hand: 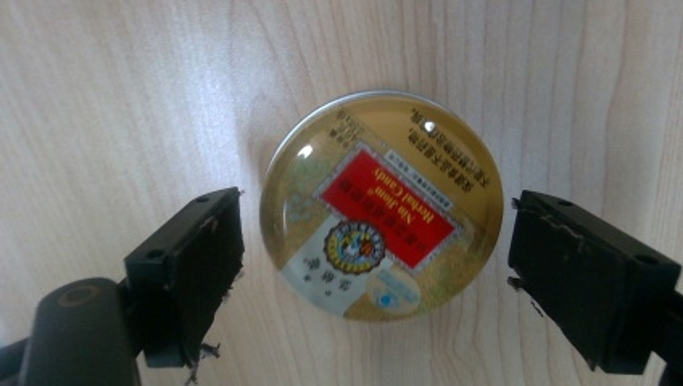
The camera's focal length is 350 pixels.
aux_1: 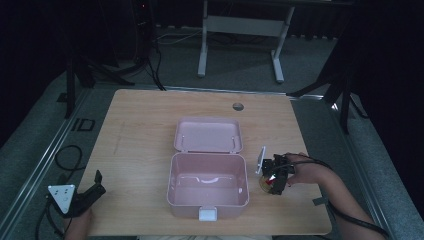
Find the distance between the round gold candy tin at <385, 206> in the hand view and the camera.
About 9.8 centimeters
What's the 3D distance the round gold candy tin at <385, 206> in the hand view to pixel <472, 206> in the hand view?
About 2.3 centimeters
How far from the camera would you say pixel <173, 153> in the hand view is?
About 11.4 centimeters
